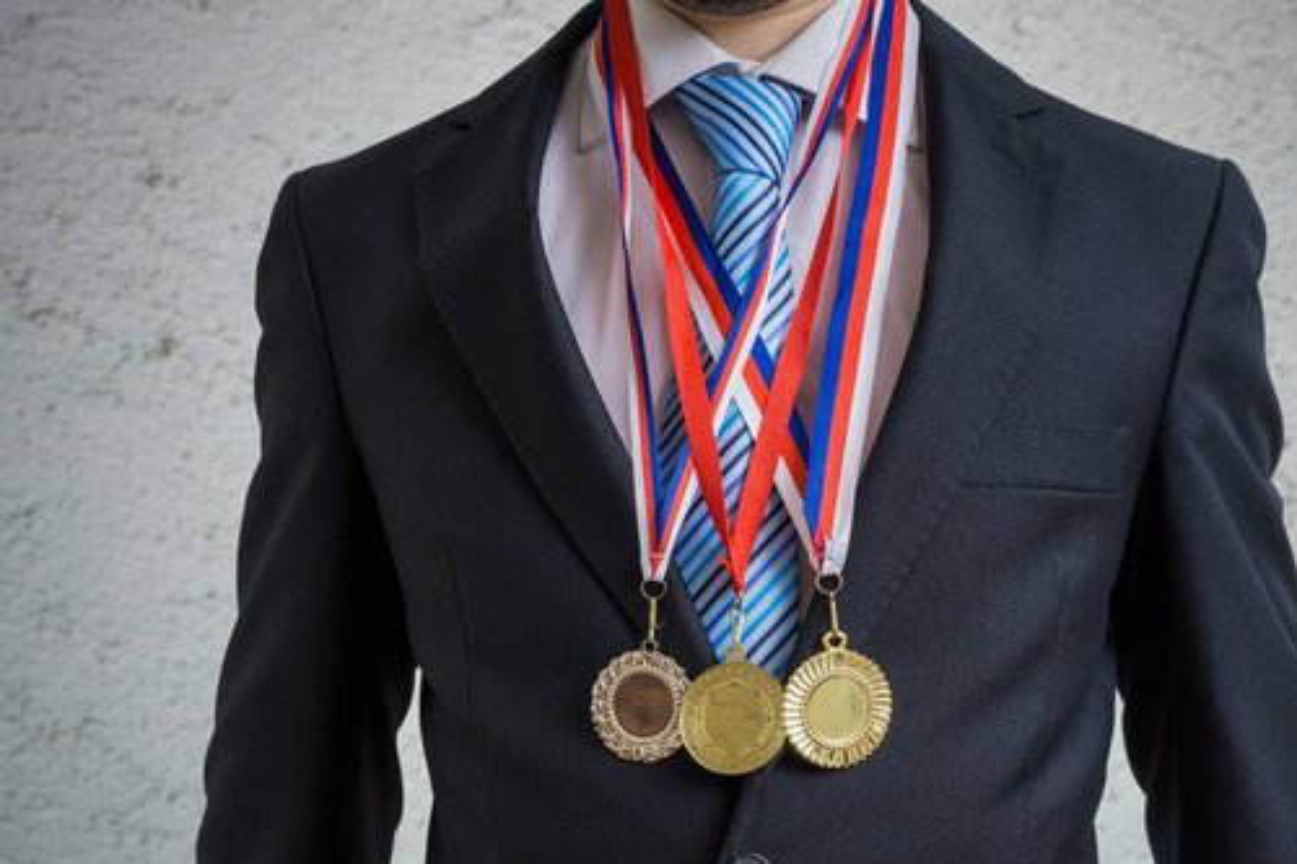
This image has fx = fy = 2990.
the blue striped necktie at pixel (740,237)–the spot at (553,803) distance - 0.30m
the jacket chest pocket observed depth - 1.49m
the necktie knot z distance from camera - 1.51m
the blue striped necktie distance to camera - 1.51m
